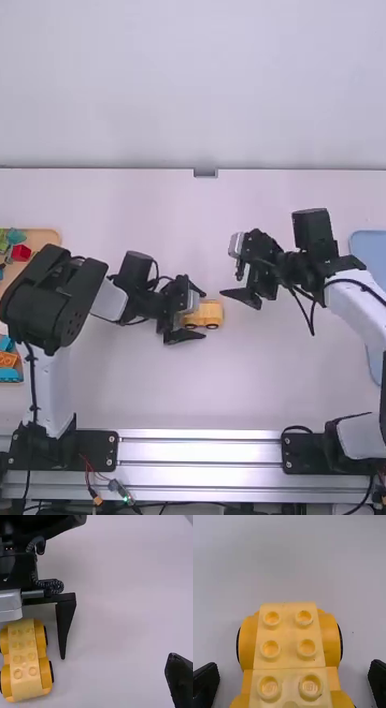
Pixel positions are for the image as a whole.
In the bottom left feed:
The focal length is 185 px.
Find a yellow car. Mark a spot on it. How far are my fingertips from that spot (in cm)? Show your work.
Where the fingertips would meet: pixel (76, 664), depth ≈ 9.5 cm
Yellow car: pixel (23, 658), depth ≈ 20.6 cm
Forward = object depth − fingertip depth = 20.6 − 9.5 = 11.1 cm
Right of the fingertips ≈ -5.9 cm
Down from the fingertips ≈ 3.4 cm
Distance = √(forward² + right² + down²) = √(11.1² + (-5.9)² + 3.4²) = 13.0 cm
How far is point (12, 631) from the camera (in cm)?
22.1
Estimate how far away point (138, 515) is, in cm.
44.5
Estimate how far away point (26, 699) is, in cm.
22.0
